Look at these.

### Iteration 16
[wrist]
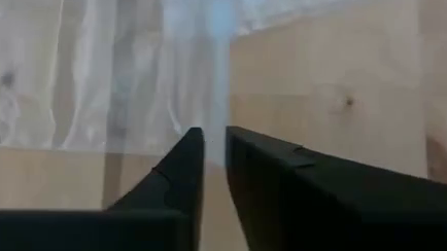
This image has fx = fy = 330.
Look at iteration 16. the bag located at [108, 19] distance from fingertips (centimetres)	8

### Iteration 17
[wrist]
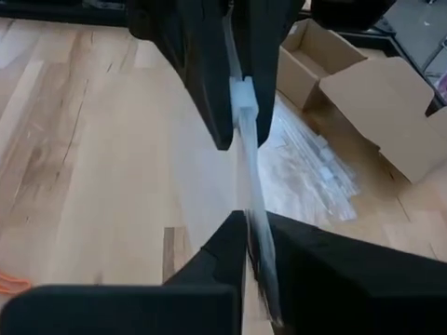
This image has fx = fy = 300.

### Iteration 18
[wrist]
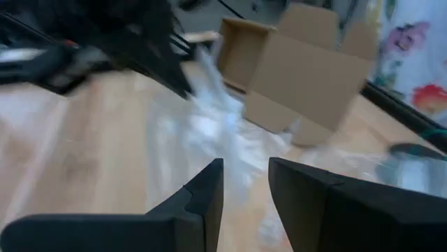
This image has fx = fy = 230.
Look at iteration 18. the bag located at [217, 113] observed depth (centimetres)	37
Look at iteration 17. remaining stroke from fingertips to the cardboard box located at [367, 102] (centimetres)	25
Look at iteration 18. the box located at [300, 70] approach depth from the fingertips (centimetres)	24
